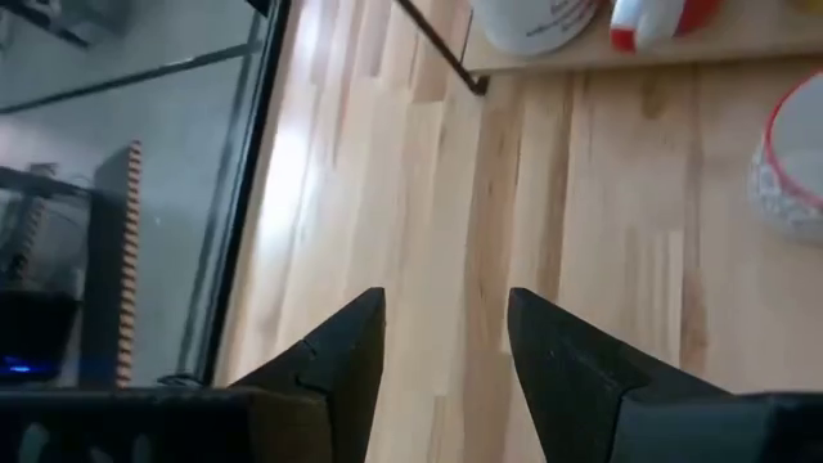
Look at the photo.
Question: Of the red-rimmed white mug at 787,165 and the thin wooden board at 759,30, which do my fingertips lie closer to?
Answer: The red-rimmed white mug

